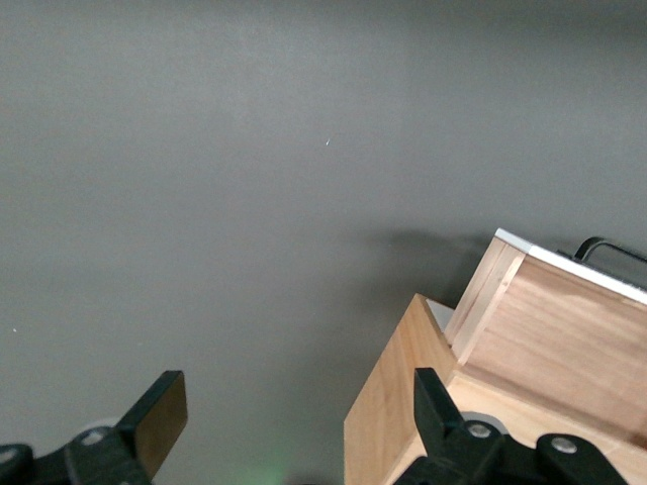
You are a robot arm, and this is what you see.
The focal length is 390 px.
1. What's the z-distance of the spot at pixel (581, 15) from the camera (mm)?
roughly 476mm
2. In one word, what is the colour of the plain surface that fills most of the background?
Grey
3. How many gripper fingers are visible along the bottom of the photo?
There are two gripper fingers visible.
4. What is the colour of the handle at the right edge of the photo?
Black
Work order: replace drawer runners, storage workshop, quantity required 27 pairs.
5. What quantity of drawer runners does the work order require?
27 pairs
